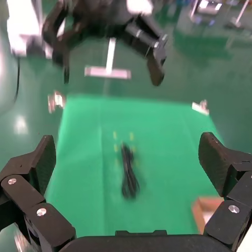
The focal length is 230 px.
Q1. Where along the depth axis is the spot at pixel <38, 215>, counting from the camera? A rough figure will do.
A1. 3 inches

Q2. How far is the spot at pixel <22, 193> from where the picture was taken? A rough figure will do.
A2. 4 inches

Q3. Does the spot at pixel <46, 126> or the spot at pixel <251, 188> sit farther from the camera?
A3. The spot at pixel <46, 126>

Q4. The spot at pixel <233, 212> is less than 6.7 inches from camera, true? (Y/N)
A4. Y

